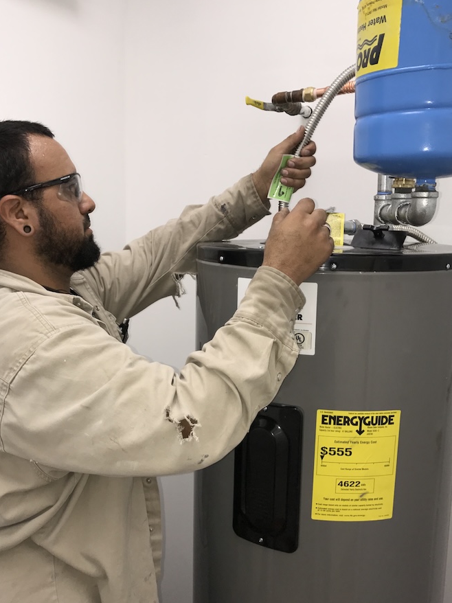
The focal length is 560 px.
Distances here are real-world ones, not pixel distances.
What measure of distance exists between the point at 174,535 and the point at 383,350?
1130 millimetres

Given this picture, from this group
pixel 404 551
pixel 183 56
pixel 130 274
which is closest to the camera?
pixel 404 551

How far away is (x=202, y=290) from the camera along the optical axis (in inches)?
35.3

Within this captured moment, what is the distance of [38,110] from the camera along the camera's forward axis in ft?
4.34

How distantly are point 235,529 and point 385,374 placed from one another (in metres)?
0.34

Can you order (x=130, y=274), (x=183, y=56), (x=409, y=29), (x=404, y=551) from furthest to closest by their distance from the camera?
(x=183, y=56) → (x=130, y=274) → (x=404, y=551) → (x=409, y=29)

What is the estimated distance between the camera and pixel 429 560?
86cm

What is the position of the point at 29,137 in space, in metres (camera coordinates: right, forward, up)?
(-0.31, 0.88, 0.26)

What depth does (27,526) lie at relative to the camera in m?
0.83

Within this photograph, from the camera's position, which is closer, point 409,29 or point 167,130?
point 409,29

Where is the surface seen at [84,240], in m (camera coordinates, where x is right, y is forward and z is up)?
(-0.23, 0.93, 0.10)

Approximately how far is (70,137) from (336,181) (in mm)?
670

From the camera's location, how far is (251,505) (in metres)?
0.85

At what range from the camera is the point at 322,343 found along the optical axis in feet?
2.50

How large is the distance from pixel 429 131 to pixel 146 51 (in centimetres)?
106

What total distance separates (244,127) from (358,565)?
99 centimetres

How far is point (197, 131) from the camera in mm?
1451

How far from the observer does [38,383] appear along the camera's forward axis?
0.72 m

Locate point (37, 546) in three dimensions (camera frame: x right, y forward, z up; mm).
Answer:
(-299, 873, -388)

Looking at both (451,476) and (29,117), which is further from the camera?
(29,117)

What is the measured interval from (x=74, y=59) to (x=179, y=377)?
39.3 inches

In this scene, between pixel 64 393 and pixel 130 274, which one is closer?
pixel 64 393

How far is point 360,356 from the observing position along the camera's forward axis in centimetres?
76
